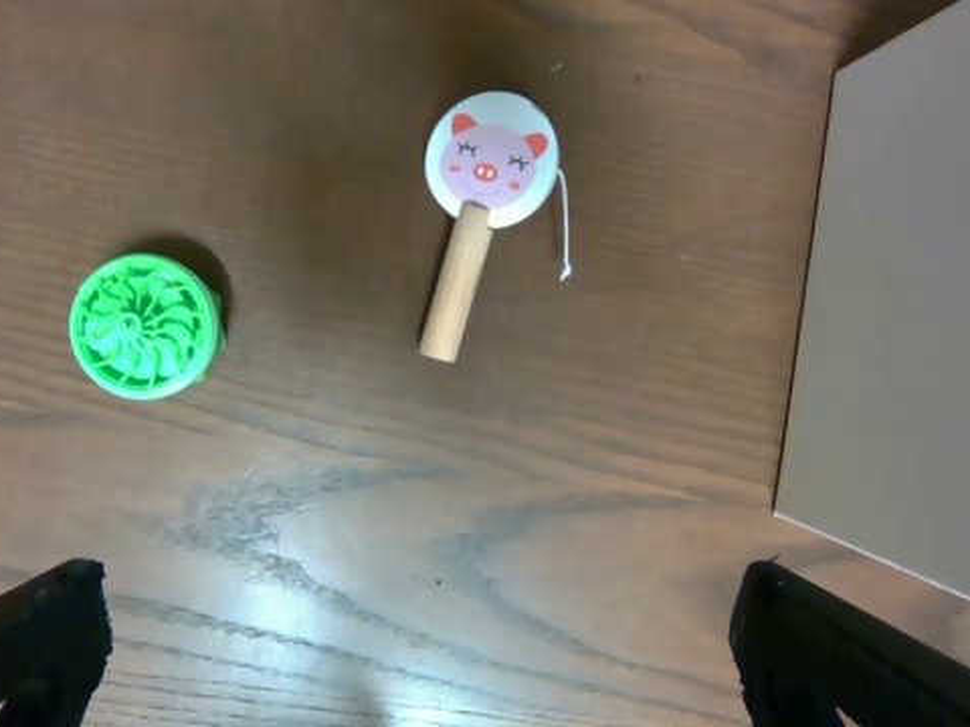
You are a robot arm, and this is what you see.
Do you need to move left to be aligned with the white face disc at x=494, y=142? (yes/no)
No
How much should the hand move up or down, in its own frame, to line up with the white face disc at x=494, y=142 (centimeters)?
4.0 centimeters up
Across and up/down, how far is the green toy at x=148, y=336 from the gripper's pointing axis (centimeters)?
9.2 centimeters left; 2.0 centimeters down
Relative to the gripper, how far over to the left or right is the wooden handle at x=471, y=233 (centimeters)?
2.3 centimeters right
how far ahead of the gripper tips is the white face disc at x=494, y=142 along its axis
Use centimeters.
Approximately 18.3 centimeters
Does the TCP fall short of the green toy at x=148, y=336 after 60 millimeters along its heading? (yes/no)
Yes
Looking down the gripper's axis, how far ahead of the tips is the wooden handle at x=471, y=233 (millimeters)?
Approximately 168 millimeters
